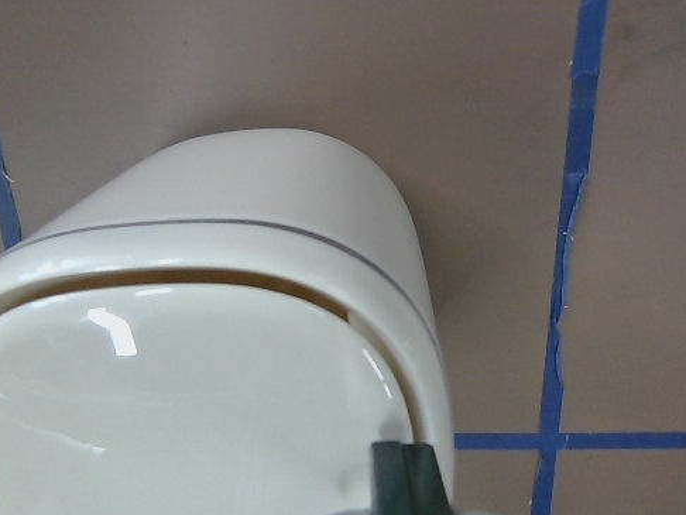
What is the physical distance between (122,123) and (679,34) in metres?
0.219

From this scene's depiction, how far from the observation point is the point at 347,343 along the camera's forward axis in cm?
14.3

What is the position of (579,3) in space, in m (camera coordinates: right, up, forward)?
(0.087, 0.094, 0.237)

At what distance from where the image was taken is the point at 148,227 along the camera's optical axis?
14.0 cm

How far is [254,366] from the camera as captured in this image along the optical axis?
0.479 feet

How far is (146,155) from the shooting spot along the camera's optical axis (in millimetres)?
272

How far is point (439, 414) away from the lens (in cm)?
15.9

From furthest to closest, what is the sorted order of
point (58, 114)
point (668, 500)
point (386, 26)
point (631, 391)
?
point (668, 500) → point (631, 391) → point (58, 114) → point (386, 26)

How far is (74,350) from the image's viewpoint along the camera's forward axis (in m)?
0.145

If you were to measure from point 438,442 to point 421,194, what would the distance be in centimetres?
13.2

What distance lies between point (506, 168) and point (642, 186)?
57mm

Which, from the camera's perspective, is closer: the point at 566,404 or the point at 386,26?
the point at 386,26

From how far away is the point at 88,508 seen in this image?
0.167 m

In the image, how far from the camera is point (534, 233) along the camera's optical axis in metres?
0.275

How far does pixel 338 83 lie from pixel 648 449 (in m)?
0.232

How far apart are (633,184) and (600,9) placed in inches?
2.81

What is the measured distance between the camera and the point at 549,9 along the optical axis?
238 millimetres

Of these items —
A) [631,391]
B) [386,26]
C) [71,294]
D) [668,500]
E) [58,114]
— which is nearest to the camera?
[71,294]

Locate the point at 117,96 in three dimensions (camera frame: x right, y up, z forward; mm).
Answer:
(-90, 64, 262)

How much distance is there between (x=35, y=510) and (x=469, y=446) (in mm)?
212

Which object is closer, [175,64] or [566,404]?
[175,64]

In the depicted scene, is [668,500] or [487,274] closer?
[487,274]

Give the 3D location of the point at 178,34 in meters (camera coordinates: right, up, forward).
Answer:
(-0.063, 0.086, 0.250)
